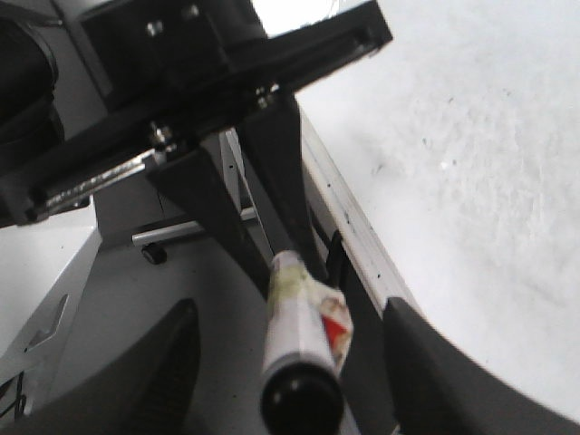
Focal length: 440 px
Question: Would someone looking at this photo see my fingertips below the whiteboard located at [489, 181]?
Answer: yes

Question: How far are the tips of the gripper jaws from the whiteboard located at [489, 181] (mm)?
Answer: 166 mm

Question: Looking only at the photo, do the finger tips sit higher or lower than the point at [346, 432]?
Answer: higher

